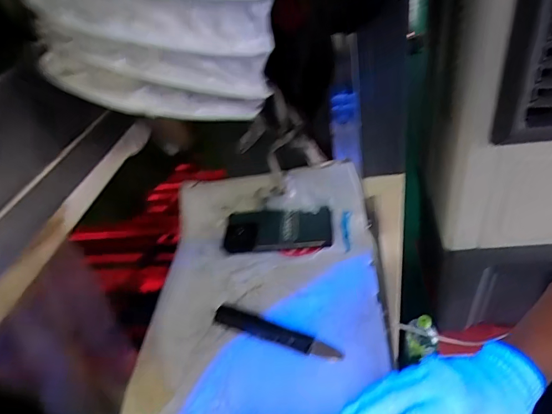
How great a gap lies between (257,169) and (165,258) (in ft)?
0.726

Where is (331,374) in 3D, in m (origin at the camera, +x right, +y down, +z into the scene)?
(0.062, 0.184, 0.419)

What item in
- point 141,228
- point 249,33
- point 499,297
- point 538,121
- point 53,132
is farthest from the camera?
point 499,297

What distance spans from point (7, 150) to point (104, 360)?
22.4 cm

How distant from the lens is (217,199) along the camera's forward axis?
0.644m

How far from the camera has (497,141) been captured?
632 mm

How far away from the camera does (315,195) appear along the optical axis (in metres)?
0.580

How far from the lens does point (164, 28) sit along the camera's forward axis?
303 millimetres

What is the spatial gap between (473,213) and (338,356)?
0.454m

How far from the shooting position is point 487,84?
0.594 meters

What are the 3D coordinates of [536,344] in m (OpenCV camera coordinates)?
(0.281, 0.148, 0.390)

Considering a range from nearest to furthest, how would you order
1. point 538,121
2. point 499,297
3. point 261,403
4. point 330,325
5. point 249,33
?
point 249,33 → point 261,403 → point 330,325 → point 538,121 → point 499,297

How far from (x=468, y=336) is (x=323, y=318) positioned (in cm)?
78.6

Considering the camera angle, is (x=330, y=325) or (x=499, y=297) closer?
(x=330, y=325)

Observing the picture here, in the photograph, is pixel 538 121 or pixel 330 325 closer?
pixel 330 325

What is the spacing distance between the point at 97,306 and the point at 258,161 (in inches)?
12.94

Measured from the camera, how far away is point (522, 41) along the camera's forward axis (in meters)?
0.532

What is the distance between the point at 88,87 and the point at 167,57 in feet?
0.229

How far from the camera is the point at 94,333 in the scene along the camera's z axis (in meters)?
0.404

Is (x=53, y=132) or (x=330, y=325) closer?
(x=53, y=132)

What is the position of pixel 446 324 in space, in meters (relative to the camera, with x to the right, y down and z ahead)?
(0.485, 0.335, 1.048)

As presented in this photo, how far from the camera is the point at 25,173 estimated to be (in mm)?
376

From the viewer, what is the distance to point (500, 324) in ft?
3.274
